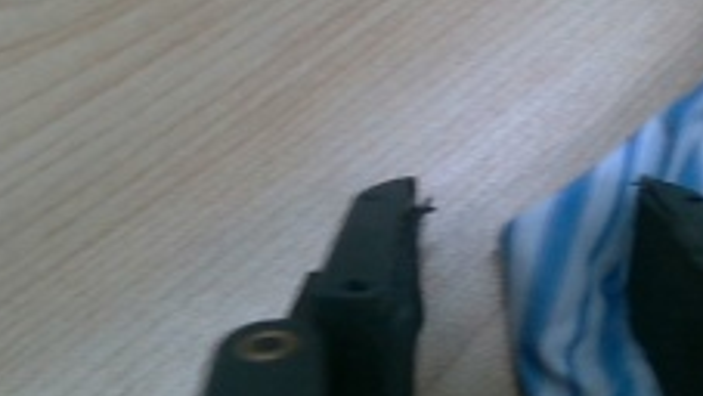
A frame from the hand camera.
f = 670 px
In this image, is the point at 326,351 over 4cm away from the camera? Yes.
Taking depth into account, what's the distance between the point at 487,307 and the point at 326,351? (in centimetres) About 4.4cm.
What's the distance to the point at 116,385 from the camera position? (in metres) About 0.111m.
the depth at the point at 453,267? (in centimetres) About 11.1cm.
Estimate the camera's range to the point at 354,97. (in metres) About 0.121m.
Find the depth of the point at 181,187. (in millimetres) About 119mm.
